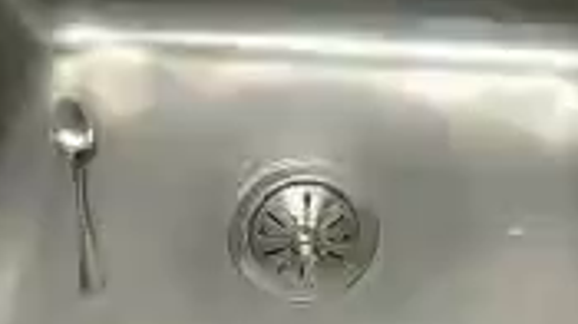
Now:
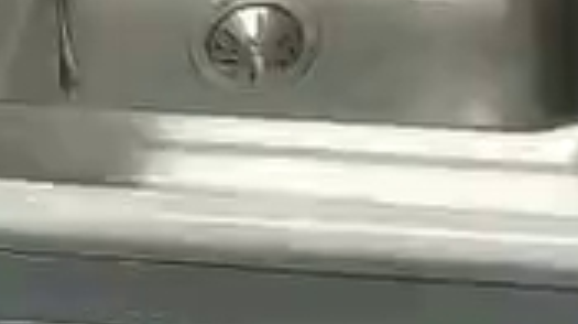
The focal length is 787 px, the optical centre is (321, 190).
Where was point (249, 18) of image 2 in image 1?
[296, 198]
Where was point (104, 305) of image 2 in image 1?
out of view
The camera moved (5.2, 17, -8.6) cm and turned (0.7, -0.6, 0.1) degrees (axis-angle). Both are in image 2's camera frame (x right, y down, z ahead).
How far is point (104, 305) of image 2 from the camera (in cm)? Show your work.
Match in image 1: out of view, so can't triangulate
Estimated depth ≈ 53.1 cm
